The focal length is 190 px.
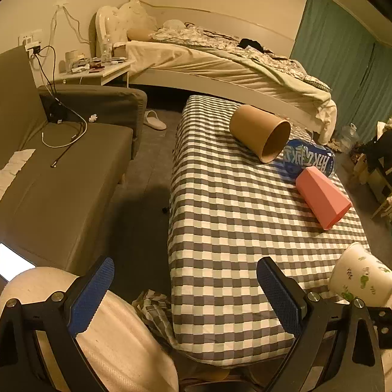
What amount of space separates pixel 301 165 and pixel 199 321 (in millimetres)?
280

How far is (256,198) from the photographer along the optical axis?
0.253m

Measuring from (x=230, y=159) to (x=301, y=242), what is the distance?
0.169 metres

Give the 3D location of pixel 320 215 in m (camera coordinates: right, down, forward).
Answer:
(0.189, 0.026, 0.232)

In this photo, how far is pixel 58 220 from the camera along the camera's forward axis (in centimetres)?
36.6

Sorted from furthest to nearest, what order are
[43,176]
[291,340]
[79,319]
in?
[43,176], [291,340], [79,319]

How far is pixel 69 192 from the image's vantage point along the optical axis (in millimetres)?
422

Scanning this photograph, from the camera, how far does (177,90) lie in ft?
4.815

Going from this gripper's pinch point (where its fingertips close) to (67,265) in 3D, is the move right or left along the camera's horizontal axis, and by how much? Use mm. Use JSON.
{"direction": "left", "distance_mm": 273}

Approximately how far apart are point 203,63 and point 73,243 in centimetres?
133.9

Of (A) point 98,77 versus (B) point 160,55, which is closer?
(A) point 98,77

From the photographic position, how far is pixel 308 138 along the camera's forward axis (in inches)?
19.02

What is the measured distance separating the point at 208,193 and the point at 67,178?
449mm

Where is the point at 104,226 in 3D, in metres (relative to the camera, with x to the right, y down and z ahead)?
(-0.372, 0.122, 0.684)

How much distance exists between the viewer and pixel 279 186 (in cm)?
28.4

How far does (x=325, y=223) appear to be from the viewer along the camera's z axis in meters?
0.224

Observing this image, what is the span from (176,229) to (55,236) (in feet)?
1.135

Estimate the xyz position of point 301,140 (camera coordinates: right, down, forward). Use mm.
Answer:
(186, -99, 280)

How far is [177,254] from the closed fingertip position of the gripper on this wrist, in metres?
0.056

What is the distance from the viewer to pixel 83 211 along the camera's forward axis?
1.320 ft

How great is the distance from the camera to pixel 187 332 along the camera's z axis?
13.0 centimetres

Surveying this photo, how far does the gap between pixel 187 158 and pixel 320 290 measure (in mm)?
268

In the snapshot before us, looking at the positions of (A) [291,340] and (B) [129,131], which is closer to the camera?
(A) [291,340]

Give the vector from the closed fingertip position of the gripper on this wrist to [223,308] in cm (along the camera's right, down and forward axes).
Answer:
(3.5, 6.3, 2.2)

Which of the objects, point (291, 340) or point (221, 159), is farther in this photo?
point (221, 159)

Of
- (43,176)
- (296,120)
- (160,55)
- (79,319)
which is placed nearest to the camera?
(79,319)

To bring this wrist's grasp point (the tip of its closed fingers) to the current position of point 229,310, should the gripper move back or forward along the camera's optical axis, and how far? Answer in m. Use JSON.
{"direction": "forward", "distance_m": 0.022}
